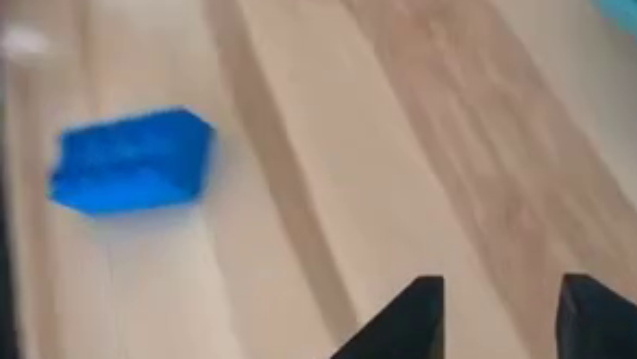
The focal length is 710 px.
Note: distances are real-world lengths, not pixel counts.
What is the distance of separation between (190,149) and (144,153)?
0.64 inches

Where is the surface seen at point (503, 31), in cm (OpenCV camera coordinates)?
(6.2, -5.0, 23.1)

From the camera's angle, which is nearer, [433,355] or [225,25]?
[433,355]

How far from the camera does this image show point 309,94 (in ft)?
0.894

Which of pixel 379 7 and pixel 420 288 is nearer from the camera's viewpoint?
pixel 420 288

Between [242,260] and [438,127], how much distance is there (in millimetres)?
85

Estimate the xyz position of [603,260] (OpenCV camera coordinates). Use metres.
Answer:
(0.078, 0.022, 0.184)

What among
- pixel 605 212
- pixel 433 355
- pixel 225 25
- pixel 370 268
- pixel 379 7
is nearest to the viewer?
pixel 433 355

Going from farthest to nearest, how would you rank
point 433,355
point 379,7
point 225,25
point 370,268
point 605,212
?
1. point 225,25
2. point 379,7
3. point 370,268
4. point 605,212
5. point 433,355

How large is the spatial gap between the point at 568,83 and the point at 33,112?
0.898 ft

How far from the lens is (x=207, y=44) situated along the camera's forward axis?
1.049 feet

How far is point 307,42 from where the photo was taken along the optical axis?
0.284 m

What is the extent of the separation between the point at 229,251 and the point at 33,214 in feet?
0.406

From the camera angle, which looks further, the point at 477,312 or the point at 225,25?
the point at 225,25

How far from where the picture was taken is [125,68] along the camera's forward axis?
347 mm

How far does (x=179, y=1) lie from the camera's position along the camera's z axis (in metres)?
0.344

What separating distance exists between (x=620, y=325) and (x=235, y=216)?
7.91 inches

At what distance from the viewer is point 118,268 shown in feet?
0.975

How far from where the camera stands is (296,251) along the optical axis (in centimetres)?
24.8

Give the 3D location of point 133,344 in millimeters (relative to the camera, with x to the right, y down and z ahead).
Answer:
(-67, 61, 276)

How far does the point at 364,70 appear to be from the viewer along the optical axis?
10.25 inches

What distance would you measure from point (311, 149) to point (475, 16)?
7.5 centimetres

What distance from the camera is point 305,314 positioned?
9.30 inches
